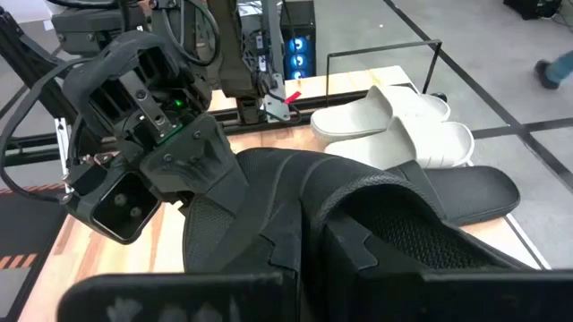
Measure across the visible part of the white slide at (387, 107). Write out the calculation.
Physical size ~ 25.1 cm
Endpoints: (311, 122), (438, 98)
Apparent size = sqrt((438 - 311)**2 + (122 - 98)**2) = 129 px
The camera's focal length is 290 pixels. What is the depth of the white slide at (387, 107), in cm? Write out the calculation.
Distance = focal length * physical size / apparent size = 290 * 25.1 / 129 = 56.4 cm
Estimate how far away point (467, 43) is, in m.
2.561
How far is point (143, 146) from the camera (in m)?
0.188
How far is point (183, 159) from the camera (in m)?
0.190
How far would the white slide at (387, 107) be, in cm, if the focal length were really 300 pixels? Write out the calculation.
Distance = focal length * physical size / apparent size = 300 * 25.1 / 129 = 58.4 cm
